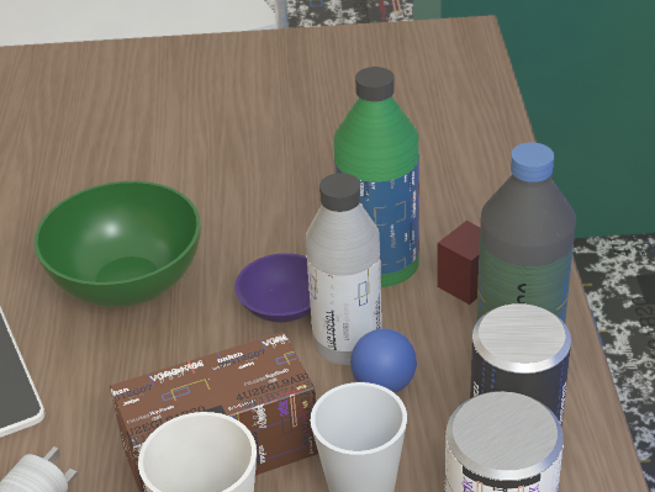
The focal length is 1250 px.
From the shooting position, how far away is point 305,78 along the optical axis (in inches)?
52.03

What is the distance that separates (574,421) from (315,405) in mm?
210

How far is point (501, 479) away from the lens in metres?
0.763

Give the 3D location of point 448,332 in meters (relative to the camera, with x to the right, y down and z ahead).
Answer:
(0.098, 0.070, 1.016)

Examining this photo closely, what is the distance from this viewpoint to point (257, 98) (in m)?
1.296

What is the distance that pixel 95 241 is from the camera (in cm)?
110.4

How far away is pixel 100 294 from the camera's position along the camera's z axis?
3.296ft

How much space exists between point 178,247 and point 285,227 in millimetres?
101

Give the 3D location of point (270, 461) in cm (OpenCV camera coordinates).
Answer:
(-4.1, 15.6, 90.8)

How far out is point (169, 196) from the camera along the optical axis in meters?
1.093

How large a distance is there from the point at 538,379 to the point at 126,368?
1.148ft

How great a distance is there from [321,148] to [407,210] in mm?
224

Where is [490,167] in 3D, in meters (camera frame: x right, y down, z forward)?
(0.155, -0.075, 1.186)

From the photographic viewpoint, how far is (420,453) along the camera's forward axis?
920mm

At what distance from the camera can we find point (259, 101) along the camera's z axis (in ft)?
4.234

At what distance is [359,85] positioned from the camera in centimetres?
96.3
